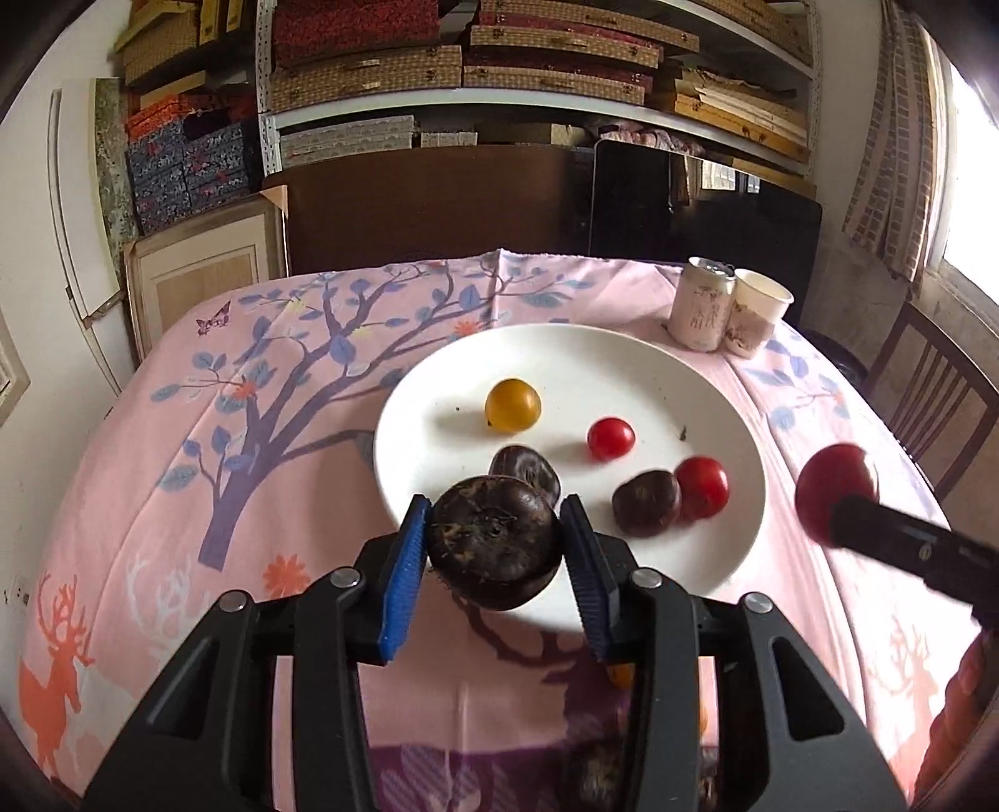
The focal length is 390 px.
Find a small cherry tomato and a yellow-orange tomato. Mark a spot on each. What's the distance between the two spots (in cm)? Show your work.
Small cherry tomato: at (610, 439), depth ≈ 23.5 cm
Yellow-orange tomato: at (512, 405), depth ≈ 24.7 cm
Offset in the image plane ≈ 6.5 cm
Depth offset = 24.7 − 23.5 = 1.2 cm
Distance = √(offset in the image plane² + depth offset²) = √(6.5² + 1.2²) = 6.6 cm
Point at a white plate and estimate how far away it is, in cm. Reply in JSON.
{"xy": [718, 400], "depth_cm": 26.2}
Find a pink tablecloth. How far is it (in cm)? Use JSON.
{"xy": [300, 388], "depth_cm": 30.3}
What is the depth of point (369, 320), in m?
0.389
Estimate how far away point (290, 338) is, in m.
0.361
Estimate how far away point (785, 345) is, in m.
0.371
